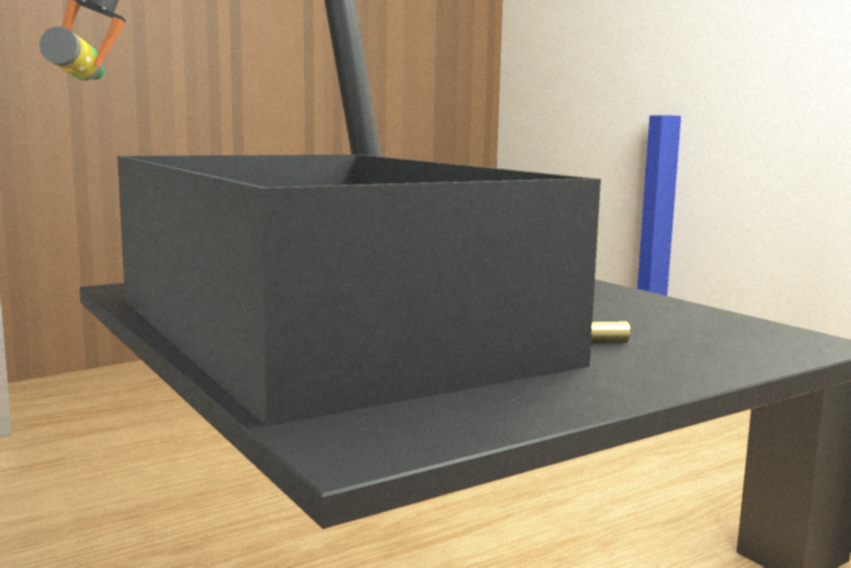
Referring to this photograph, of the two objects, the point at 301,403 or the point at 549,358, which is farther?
the point at 549,358

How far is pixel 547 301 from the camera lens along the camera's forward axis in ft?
3.008

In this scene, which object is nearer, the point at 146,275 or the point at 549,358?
the point at 549,358

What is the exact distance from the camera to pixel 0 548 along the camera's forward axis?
200.5 cm

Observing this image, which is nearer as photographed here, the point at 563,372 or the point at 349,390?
the point at 349,390

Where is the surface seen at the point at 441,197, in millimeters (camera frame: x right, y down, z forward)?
(15, -86, 819)

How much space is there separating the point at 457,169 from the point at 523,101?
3494 mm

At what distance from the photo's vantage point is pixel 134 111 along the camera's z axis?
3.370 metres

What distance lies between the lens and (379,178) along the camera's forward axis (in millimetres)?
1355

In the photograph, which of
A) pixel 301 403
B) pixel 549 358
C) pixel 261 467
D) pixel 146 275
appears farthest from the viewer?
pixel 146 275

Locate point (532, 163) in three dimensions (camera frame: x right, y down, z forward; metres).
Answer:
(0.585, -0.658, 4.514)

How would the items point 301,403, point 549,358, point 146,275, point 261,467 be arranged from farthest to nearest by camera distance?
point 146,275
point 549,358
point 301,403
point 261,467

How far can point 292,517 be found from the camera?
2.189 metres

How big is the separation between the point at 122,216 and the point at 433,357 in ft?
2.023

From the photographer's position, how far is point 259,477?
2432mm

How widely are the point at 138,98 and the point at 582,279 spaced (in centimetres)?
288.5

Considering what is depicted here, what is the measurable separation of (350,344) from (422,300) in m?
0.088

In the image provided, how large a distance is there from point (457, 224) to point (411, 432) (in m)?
0.217

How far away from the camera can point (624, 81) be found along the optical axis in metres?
3.991

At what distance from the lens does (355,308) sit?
791 millimetres

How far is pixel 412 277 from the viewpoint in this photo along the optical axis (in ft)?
2.685

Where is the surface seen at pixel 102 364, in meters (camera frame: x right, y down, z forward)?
(-1.356, 0.337, 3.457)

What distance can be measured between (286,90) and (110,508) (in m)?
2.185
